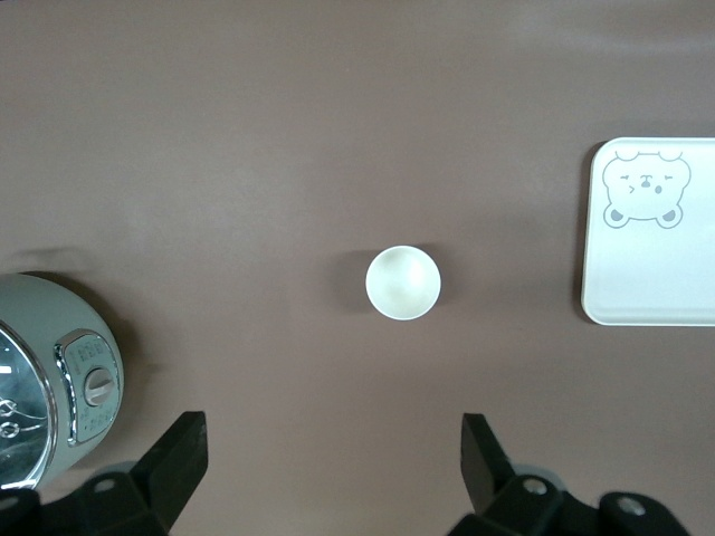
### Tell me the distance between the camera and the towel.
I don't see any towel in this image.

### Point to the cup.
x=402, y=284

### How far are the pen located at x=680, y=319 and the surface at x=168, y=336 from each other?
No pen in view, so I can't say.

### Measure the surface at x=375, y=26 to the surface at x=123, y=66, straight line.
30.0 centimetres

